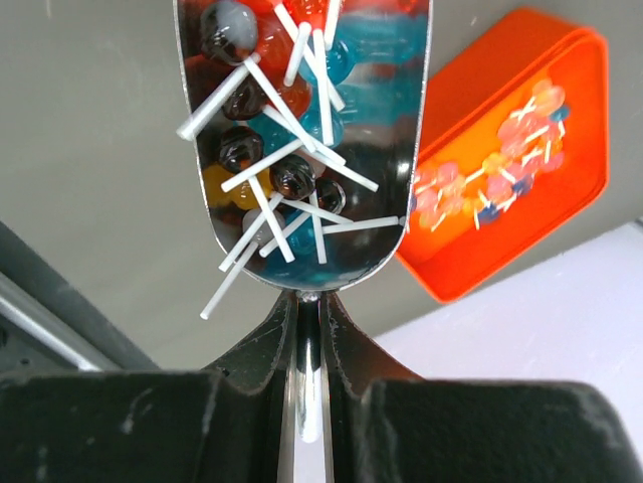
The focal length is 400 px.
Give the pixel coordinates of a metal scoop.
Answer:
(374, 161)

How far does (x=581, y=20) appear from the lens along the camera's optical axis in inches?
11.46

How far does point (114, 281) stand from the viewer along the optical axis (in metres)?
0.298

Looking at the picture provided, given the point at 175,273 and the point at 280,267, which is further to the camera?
the point at 175,273

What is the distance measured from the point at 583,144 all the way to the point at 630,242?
1.115ft

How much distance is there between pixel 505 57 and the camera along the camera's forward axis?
24.8 centimetres

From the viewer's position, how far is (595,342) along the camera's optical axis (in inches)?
19.14

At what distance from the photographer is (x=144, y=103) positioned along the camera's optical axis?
22.3 cm

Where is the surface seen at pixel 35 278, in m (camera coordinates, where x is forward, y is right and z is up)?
(0.273, -0.200, -0.023)

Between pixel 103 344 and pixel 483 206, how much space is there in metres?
0.377

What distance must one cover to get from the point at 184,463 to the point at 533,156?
0.404m

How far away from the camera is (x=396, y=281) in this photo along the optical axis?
1.450ft

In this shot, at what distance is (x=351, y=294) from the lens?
425 millimetres

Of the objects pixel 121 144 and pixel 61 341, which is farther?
pixel 61 341

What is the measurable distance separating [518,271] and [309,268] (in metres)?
0.497

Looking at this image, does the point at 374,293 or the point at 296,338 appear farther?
the point at 374,293

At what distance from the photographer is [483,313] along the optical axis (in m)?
0.534

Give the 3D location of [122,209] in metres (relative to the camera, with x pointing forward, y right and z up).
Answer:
(0.261, -0.133, 0.023)
